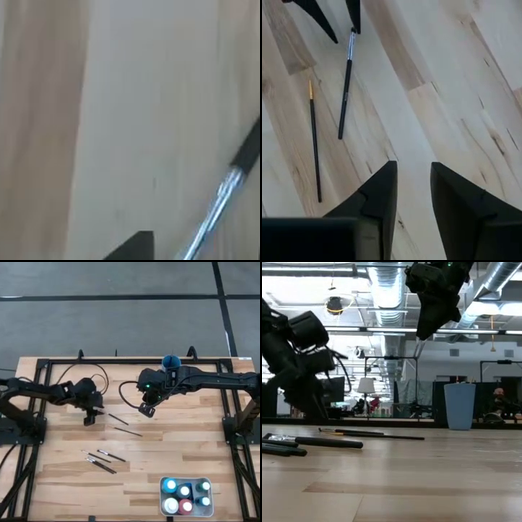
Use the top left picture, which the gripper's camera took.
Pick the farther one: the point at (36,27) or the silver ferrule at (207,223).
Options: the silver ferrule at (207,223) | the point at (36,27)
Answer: the point at (36,27)
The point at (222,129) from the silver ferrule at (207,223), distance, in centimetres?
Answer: 3.1 centimetres
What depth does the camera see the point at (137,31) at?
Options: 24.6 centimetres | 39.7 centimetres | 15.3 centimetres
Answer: 15.3 centimetres
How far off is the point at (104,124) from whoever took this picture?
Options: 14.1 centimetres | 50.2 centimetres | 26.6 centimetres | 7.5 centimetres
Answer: 14.1 centimetres
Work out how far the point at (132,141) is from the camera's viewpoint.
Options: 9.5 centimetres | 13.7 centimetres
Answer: 13.7 centimetres
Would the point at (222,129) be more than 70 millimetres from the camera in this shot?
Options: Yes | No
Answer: Yes
